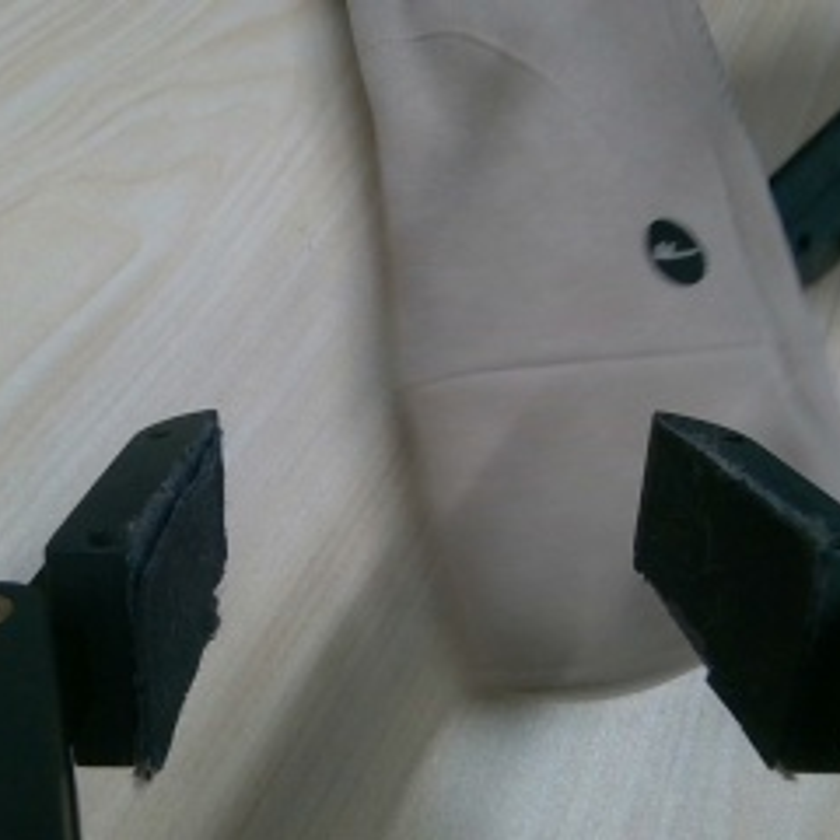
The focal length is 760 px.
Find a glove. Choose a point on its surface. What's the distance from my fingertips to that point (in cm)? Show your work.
Where the fingertips would meet: pixel (432, 470), depth: about 11.4 cm
Glove: pixel (572, 264), depth: about 16.3 cm
Forward = object depth - fingertip depth = 16.3 - 11.4 = 4.9 cm
Right of the fingertips: about 3.4 cm
Down from the fingertips: about -4.1 cm
Total distance = sqrt(forward^2 + right^2 + down^2) = sqrt(4.9^2 + 3.4^2 + (-4.1)^2) = 7.2 cm
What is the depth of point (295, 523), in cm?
14.5
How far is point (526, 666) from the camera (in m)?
0.136
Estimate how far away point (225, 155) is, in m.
0.184
